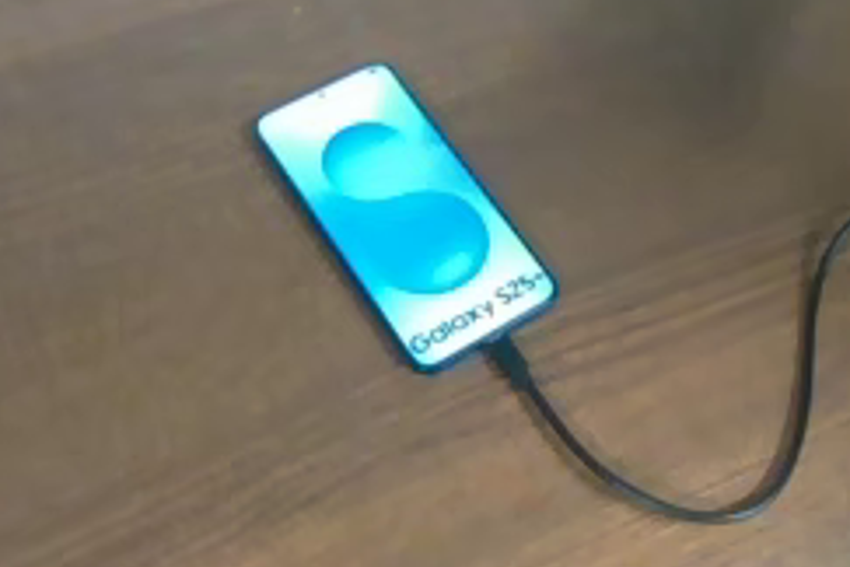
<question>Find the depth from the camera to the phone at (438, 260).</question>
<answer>about 51.7 centimeters</answer>
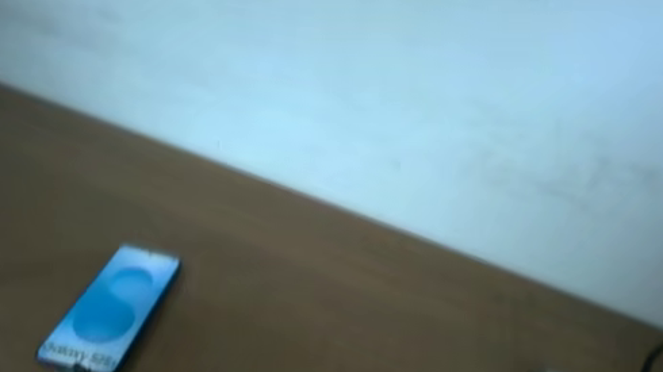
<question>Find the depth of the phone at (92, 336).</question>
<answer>about 41.5 centimeters</answer>
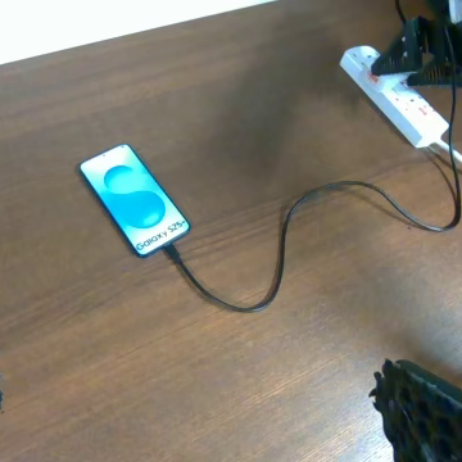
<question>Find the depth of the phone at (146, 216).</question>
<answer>about 51.7 centimeters</answer>
